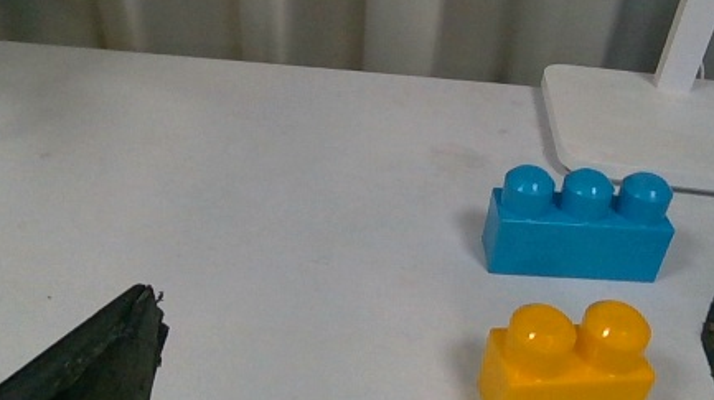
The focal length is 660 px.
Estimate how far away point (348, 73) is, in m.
0.610
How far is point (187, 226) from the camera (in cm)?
40.2
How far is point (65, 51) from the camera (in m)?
0.610
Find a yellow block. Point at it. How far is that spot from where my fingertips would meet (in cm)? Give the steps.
Where the fingertips would meet: pixel (430, 308), depth ≈ 10.2 cm
Yellow block: pixel (556, 377), depth ≈ 26.6 cm
Ahead = object depth - fingertip depth = 26.6 - 10.2 = 16.4 cm
Right of the fingertips ≈ 6.8 cm
Down from the fingertips ≈ 5.8 cm
Total distance = √(ahead² + right² + down²) = √(16.4² + 6.8² + 5.8²) = 18.7 cm
